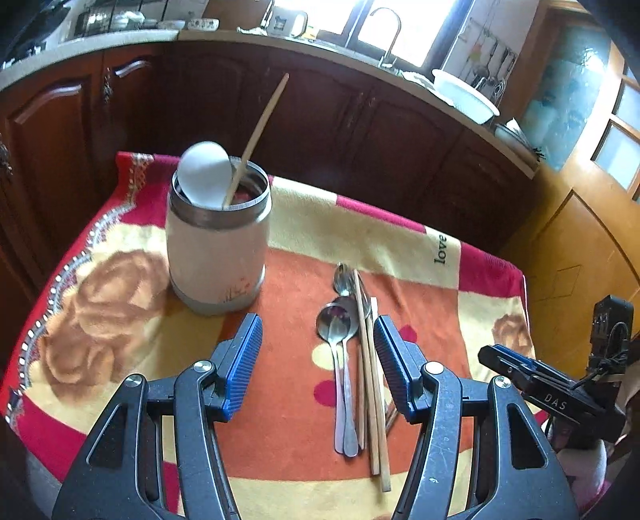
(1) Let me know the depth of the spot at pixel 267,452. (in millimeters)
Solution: Roughly 162mm
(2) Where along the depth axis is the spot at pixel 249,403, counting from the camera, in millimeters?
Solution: Roughly 188mm
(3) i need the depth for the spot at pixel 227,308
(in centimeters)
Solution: Roughly 22.9cm
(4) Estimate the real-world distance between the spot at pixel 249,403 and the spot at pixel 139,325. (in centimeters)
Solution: Roughly 13.3cm
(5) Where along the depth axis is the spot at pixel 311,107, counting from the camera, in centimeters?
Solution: Roughly 79.7cm
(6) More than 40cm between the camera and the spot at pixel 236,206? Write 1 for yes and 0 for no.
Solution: 0
